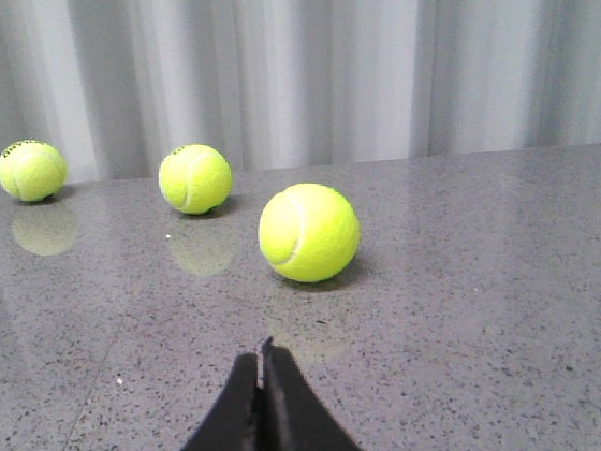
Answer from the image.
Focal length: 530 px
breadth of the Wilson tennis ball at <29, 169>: 6.6 cm.
